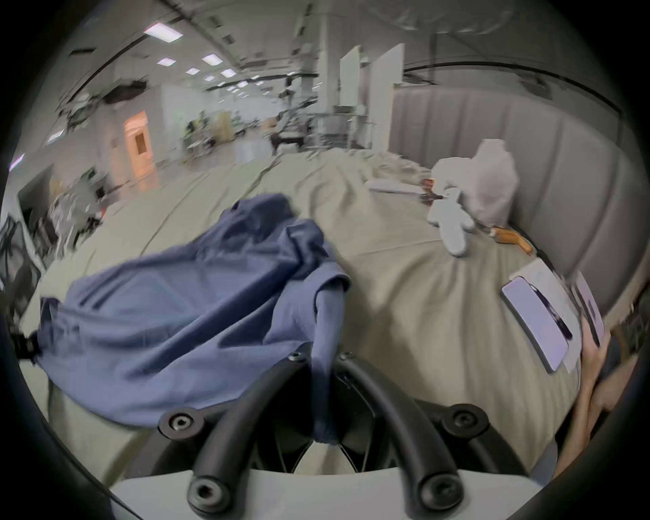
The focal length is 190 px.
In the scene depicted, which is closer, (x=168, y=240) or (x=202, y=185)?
(x=168, y=240)

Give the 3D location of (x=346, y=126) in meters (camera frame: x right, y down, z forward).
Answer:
(0.510, -3.299, 3.986)

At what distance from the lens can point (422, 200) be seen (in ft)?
1.325

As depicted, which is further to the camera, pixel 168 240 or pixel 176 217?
pixel 176 217

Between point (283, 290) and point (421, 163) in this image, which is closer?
point (283, 290)

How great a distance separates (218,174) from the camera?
0.612 metres

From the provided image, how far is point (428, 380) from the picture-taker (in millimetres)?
139

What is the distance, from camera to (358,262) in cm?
25.3

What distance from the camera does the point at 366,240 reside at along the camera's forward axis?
28.9 cm

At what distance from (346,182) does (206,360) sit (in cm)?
47.3

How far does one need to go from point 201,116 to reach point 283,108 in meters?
4.117

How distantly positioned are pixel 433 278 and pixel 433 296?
0.104 feet

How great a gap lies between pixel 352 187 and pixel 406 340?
38.0 centimetres

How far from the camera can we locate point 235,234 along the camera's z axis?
270mm

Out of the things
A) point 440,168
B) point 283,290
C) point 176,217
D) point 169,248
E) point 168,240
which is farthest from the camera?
point 440,168

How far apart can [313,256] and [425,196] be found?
0.354 metres

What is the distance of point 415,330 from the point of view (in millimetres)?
178

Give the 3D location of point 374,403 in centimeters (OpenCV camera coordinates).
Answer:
(1.9, 5.4, 5.9)

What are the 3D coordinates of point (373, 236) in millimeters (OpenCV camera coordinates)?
(76, -38, 298)

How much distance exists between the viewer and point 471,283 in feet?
0.730

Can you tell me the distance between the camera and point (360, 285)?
0.224m

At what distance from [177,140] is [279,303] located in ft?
24.231

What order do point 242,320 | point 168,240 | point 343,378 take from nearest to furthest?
point 343,378
point 242,320
point 168,240
